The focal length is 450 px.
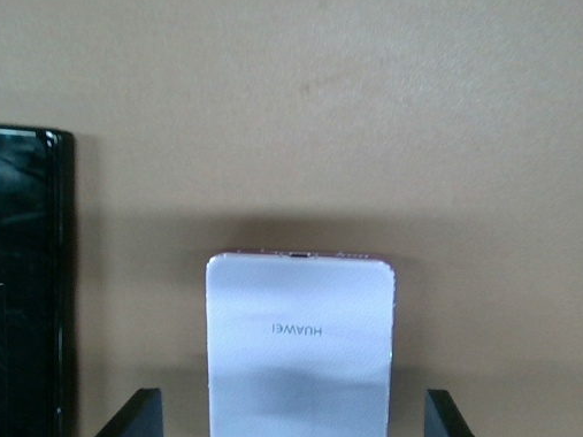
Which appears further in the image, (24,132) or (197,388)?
(197,388)

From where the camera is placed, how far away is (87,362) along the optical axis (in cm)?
20.1

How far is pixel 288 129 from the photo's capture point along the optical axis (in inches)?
7.00

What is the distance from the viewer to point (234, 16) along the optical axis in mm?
174

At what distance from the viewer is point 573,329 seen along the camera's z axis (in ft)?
0.580

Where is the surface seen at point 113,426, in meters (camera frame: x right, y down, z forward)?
(-0.050, 0.058, 0.126)

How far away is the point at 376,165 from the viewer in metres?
0.176

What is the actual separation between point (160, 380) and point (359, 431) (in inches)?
3.53

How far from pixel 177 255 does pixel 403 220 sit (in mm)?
95

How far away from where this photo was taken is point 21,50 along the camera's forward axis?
184 millimetres

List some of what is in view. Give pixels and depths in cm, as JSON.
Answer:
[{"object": "long black phone", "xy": [2, 296], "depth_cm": 18.7}, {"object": "white phone", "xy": [298, 353], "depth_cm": 17.5}]

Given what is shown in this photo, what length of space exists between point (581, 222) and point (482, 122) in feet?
0.189

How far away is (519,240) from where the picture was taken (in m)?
0.175

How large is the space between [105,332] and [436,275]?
0.145m

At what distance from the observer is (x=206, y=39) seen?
0.176 m

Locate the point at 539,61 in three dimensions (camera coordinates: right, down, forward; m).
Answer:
(0.095, -0.060, 0.165)

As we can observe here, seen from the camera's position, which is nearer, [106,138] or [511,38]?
[511,38]
